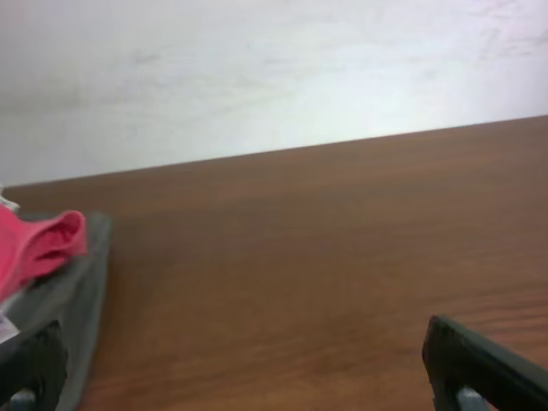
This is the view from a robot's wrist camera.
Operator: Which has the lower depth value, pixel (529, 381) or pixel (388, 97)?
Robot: Pixel (529, 381) is closer.
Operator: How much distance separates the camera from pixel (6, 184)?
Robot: Around 57.5 centimeters.
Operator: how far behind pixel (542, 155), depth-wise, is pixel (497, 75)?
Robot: 9.6 centimeters farther.
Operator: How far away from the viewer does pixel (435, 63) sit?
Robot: Approximately 62.9 centimeters.
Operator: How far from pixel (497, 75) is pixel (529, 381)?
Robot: It's about 73.4 centimeters.
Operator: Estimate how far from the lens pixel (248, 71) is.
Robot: It's roughly 57.1 centimeters from the lens.
